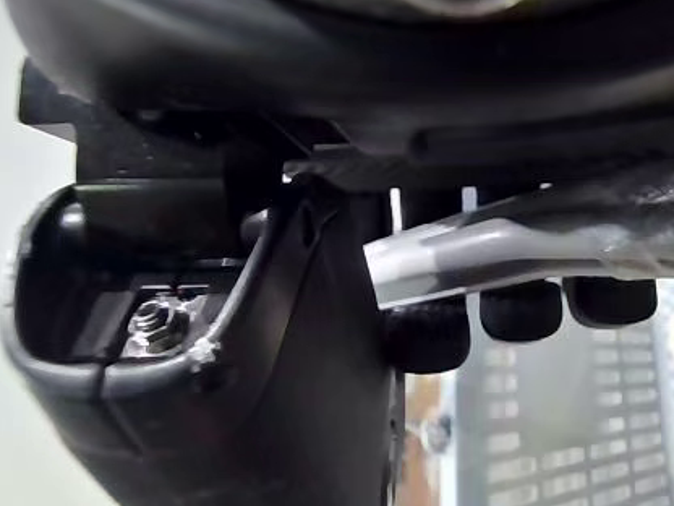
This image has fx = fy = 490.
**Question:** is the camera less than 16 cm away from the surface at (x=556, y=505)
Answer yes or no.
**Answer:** no

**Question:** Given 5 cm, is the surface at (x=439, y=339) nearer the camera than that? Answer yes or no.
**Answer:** no

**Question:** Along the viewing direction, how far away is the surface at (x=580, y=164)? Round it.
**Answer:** 7 cm

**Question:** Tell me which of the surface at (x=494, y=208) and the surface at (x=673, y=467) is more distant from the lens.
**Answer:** the surface at (x=673, y=467)

